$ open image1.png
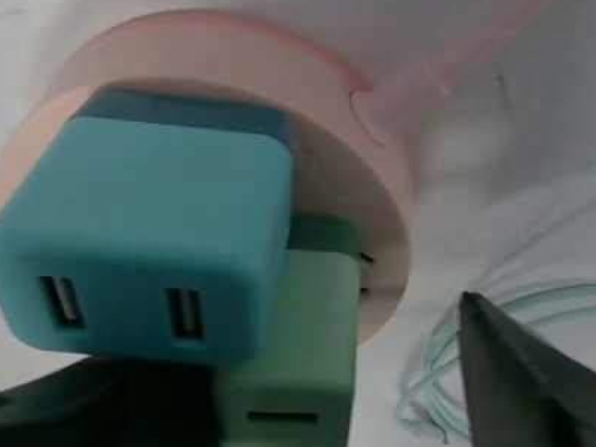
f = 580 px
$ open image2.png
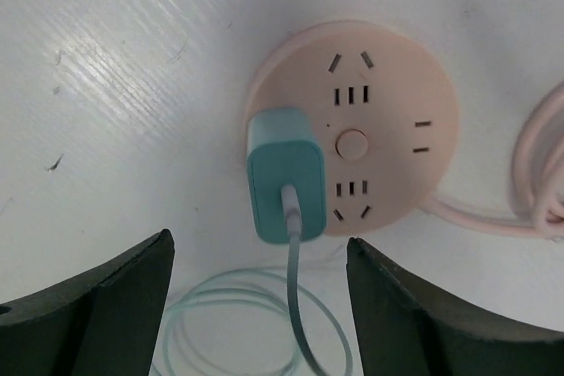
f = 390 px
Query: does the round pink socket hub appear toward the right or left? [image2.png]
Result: Right
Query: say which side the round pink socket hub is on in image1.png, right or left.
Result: Left
